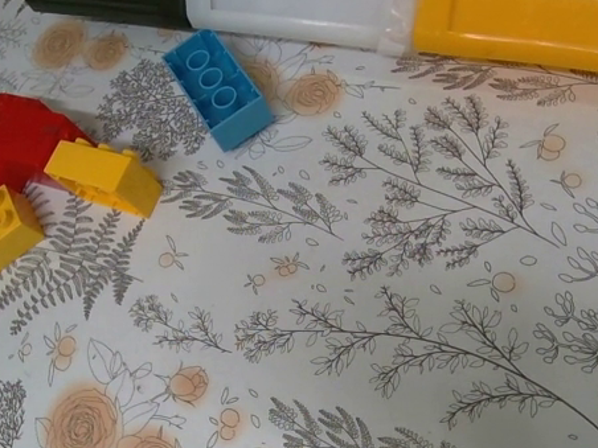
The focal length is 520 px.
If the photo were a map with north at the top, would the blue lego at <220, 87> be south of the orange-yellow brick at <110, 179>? No.
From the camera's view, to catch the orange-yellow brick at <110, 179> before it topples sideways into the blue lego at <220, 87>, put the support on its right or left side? Right.
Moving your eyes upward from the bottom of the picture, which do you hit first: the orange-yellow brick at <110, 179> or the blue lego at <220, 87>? The orange-yellow brick.
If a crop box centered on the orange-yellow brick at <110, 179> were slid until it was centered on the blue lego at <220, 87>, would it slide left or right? Right.
